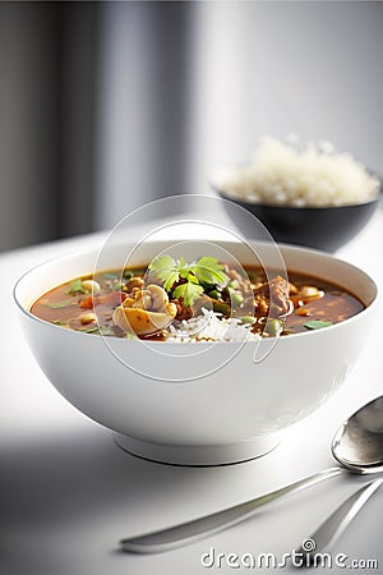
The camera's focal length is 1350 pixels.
Query: Please, the length of the cooked white rice located at (300,176)?
A. 71 millimetres
B. 194 millimetres
C. 118 millimetres
Result: C.
Query: From the image, estimate how long the green herb garnish located at (188,276) really is.
A. 69 millimetres
B. 130 millimetres
C. 37 millimetres
Result: C.
Query: Next: overall length of the bowl foot base located at (198,451).
A. 74 millimetres
B. 268 millimetres
C. 141 millimetres
Result: A.
